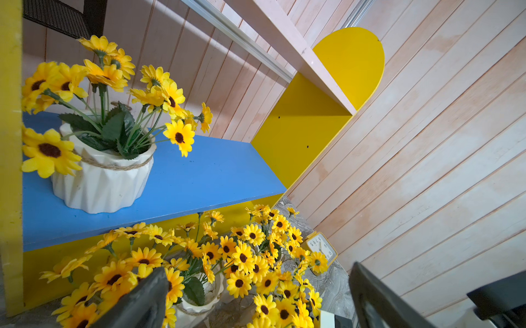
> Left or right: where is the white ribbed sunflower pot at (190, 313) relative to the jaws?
left
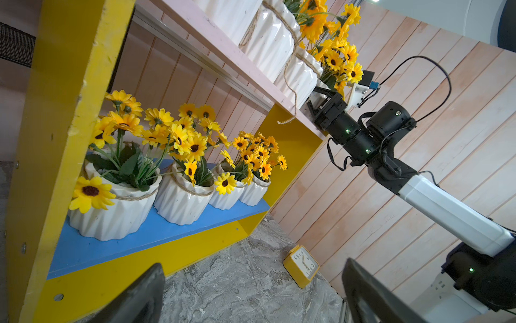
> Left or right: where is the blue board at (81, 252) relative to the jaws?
left
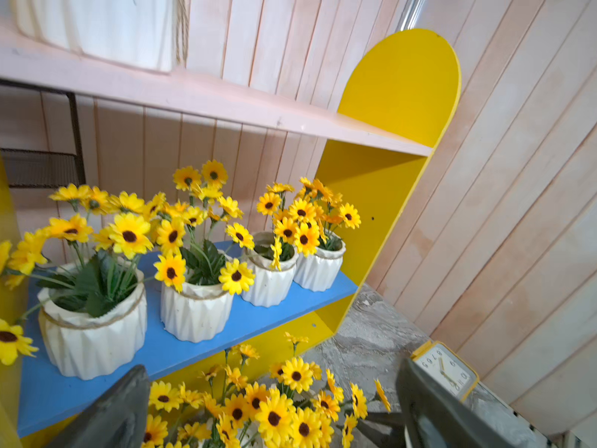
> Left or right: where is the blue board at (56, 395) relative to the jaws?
left
